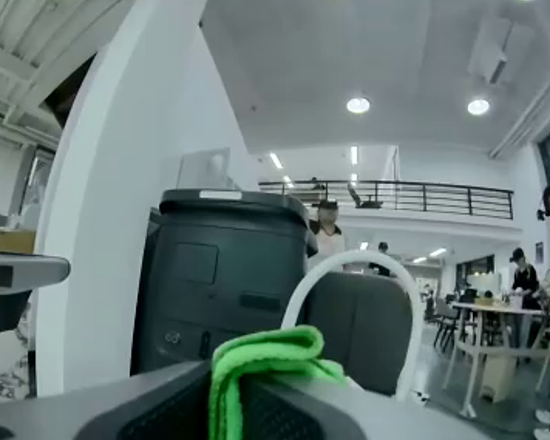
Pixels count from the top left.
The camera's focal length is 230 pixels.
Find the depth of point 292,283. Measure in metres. 0.684 m
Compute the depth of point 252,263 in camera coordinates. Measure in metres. 0.675 m
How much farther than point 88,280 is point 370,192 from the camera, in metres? 5.391 m
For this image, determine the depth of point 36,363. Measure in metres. 0.397 m
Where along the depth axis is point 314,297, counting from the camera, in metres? 0.814 m
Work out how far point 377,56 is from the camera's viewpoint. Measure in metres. 3.895 m
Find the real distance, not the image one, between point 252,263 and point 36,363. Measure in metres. 0.769 m
